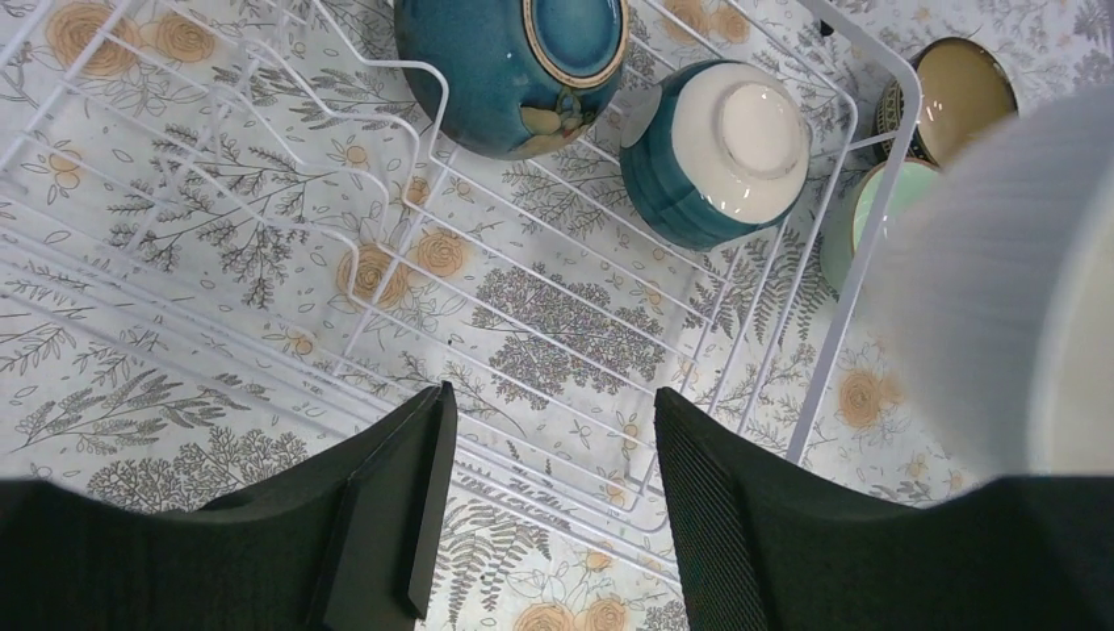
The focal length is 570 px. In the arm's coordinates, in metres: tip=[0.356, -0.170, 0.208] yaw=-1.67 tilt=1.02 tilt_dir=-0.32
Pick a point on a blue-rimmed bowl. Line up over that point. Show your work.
Blue-rimmed bowl: at (713, 143)
Spot straight below the gripper: (443, 386)
Offset right in the image ≈ 0.126 m
Offset up in the image ≈ 0.129 m
Image right, in the arm's axes = (cos(yaw), sin(yaw)) = (cos(-1.67), sin(-1.67)) = (-0.099, -0.995)
Image up, in the arm's axes = (-sin(yaw), cos(yaw)) = (0.995, -0.099)
Move = offset right × image right + offset up × image up = 0.126 × (-0.099, -0.995) + 0.129 × (0.995, -0.099) = (0.116, -0.138) m
Goal = tip + move = (0.356, -0.170) + (0.116, -0.138) = (0.472, -0.308) m
Distance to move = √(0.116² + (-0.138)²) = 0.180 m
Lined up before the move (within 0.02 m)? 0.180 ≥ 0.02, so no
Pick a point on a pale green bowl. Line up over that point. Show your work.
Pale green bowl: at (845, 222)
Spot straight below the gripper: (443, 386)
Offset right in the image ≈ 0.251 m
Offset up in the image ≈ 0.106 m
Image right, in the arm's axes = (cos(yaw), sin(yaw)) = (cos(-1.67), sin(-1.67)) = (-0.099, -0.995)
Image up, in the arm's axes = (-sin(yaw), cos(yaw)) = (0.995, -0.099)
Move = offset right × image right + offset up × image up = 0.251 × (-0.099, -0.995) + 0.106 × (0.995, -0.099) = (0.081, -0.260) m
Goal = tip + move = (0.356, -0.170) + (0.081, -0.260) = (0.437, -0.430) m
Distance to move = √(0.081² + (-0.260)²) = 0.272 m
Lined up before the move (within 0.02 m)? 0.272 ≥ 0.02, so no
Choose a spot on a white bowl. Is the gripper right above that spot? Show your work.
White bowl: at (992, 270)
Spot straight below the gripper: (443, 386)
Offset right in the image ≈ 0.092 m
Offset up in the image ≈ 0.029 m
Image right, in the arm's axes = (cos(yaw), sin(yaw)) = (cos(-1.67), sin(-1.67)) = (-0.099, -0.995)
Image up, in the arm's axes = (-sin(yaw), cos(yaw)) = (0.995, -0.099)
Move = offset right × image right + offset up × image up = 0.092 × (-0.099, -0.995) + 0.029 × (0.995, -0.099) = (0.020, -0.094) m
Goal = tip + move = (0.356, -0.170) + (0.020, -0.094) = (0.376, -0.264) m
Distance to move = √(0.020² + (-0.094)²) = 0.096 m
Lined up (within 0.02 m)? 0.096 ≥ 0.02, so no
